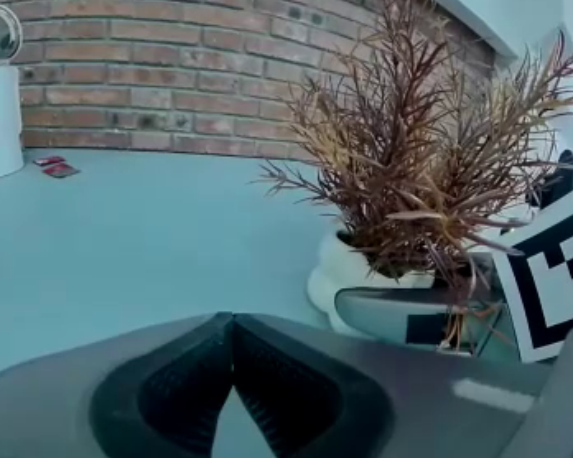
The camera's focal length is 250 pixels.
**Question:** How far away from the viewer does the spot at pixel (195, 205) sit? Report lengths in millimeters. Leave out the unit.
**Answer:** 369

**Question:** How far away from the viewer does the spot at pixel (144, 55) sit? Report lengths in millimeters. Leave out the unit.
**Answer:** 451

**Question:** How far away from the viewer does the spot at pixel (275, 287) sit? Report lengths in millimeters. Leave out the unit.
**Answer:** 260

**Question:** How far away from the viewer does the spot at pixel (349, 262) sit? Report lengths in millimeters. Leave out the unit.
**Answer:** 206

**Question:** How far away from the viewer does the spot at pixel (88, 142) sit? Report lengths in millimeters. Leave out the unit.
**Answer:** 492

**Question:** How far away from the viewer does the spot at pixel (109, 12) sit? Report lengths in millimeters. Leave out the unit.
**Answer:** 358

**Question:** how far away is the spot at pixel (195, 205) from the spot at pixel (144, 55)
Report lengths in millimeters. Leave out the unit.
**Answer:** 444

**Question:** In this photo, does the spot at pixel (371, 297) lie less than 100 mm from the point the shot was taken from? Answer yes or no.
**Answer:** No

